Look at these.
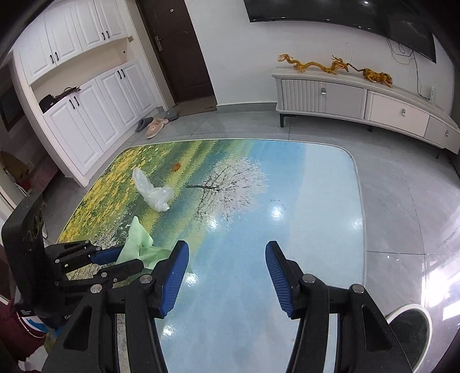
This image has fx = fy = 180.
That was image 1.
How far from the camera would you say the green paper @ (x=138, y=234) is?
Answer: Approx. 19cm
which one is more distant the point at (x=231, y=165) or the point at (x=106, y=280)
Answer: The point at (x=231, y=165)
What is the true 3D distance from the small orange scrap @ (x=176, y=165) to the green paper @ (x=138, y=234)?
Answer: Approx. 16cm
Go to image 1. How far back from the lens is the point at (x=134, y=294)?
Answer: Approx. 6cm
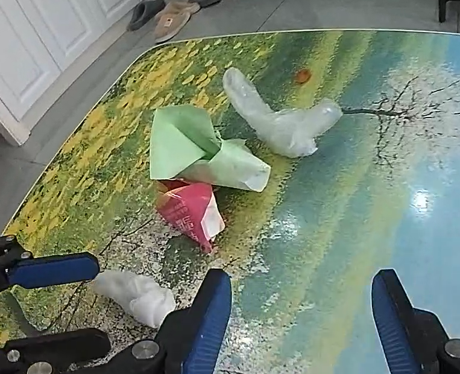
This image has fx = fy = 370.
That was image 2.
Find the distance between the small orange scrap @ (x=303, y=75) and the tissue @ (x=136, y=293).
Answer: Approx. 23cm
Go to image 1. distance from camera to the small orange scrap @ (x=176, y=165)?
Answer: Approx. 32cm
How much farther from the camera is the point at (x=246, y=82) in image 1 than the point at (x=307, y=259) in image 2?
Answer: 103cm
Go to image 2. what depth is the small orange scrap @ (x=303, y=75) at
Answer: Approx. 32cm
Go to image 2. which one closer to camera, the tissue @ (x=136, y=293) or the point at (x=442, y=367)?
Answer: The point at (x=442, y=367)
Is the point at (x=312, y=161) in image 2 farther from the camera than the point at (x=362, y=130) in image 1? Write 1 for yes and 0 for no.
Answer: 0
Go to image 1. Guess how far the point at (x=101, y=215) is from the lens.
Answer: Approx. 29cm
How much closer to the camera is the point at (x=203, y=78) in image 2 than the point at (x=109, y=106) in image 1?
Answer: 109cm
